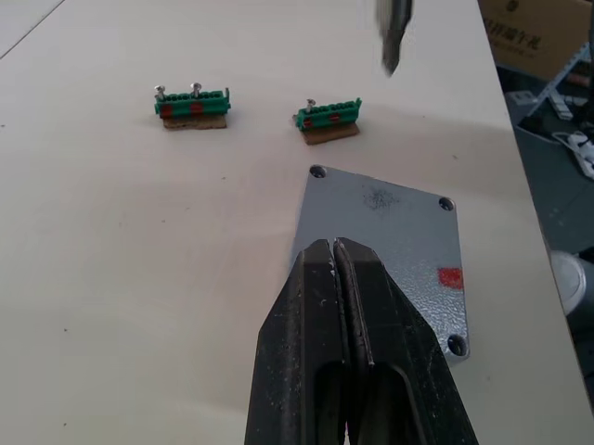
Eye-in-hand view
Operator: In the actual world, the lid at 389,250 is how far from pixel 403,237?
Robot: 1.0 cm
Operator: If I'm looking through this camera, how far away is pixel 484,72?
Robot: 35.7 cm
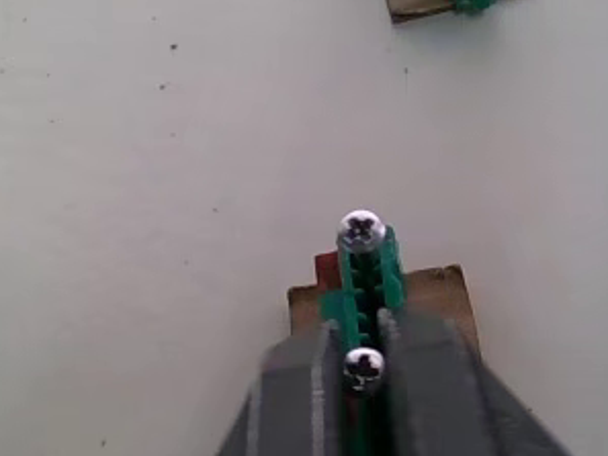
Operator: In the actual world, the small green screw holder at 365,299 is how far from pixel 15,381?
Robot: 5.8 cm
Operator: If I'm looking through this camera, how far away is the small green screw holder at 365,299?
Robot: 10.7 cm
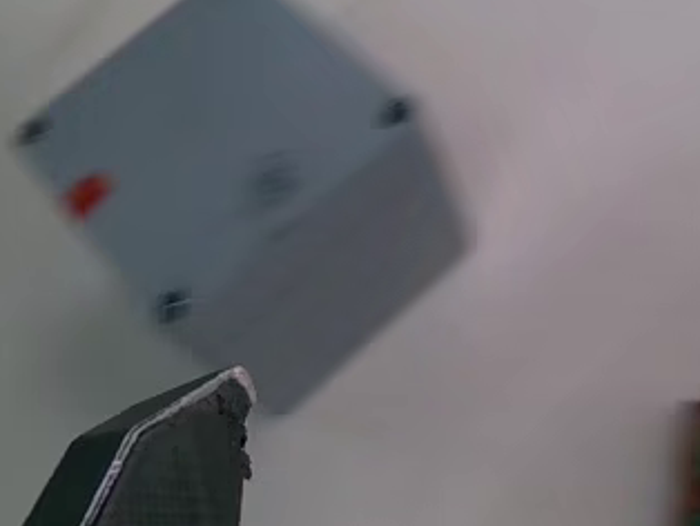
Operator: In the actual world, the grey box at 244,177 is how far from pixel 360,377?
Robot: 6.1 cm
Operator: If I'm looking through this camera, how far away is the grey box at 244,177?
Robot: 18.0 cm
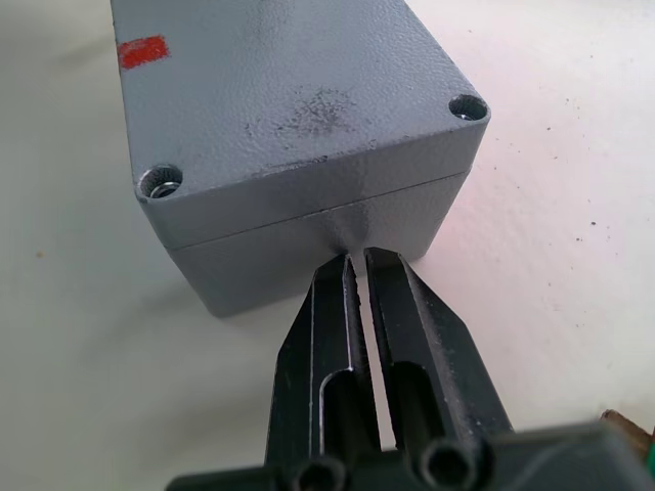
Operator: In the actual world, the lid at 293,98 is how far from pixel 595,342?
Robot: 10.4 cm
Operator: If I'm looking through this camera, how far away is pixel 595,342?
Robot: 11.1 cm
